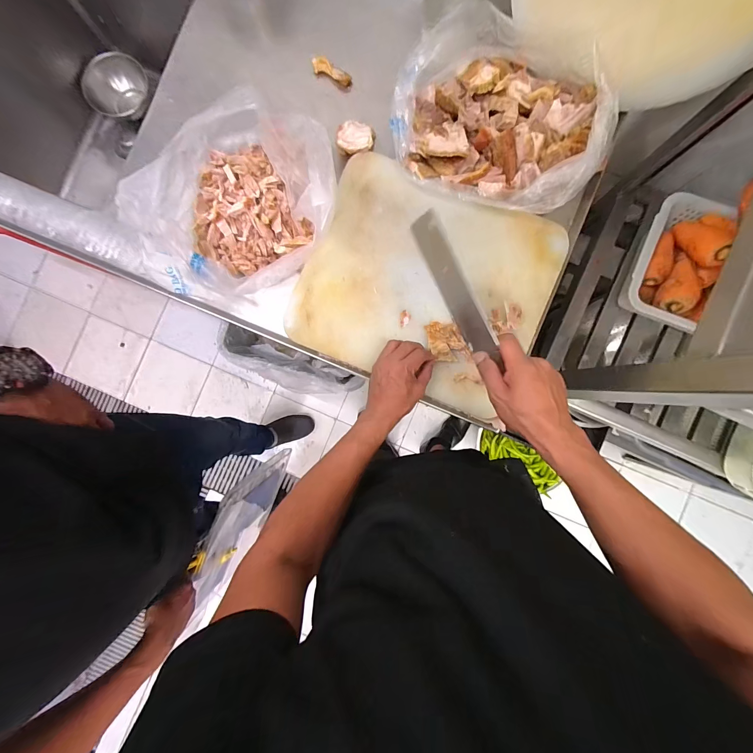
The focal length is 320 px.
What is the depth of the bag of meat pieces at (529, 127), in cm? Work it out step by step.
Edges: (411, 53), (601, 170)
Actual span ≈ 34.3 cm
Span in the image = √((601 − 411)² + (170 − 53)²) = 223 px
Depth = focal length × actual span ÷ span in the image = 320 × 34.3 ÷ 223 = 49.2 cm
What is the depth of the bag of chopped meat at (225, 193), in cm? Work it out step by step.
Edges: (158, 270), (322, 126)
Actual span ≈ 32.9 cm
Span in the image = √((322 − 158)² + (270 − 126)²) = 218 px
Depth = focal length × actual span ÷ span in the image = 320 × 32.9 ÷ 218 = 48.3 cm
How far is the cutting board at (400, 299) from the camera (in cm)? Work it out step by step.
Edges: (318, 240), (536, 333)
Actual span ≈ 39.0 cm
Span in the image = √((536 − 318)² + (333 − 240)²) = 237 px
Depth = focal length × actual span ÷ span in the image = 320 × 39.0 ÷ 237 = 52.7 cm
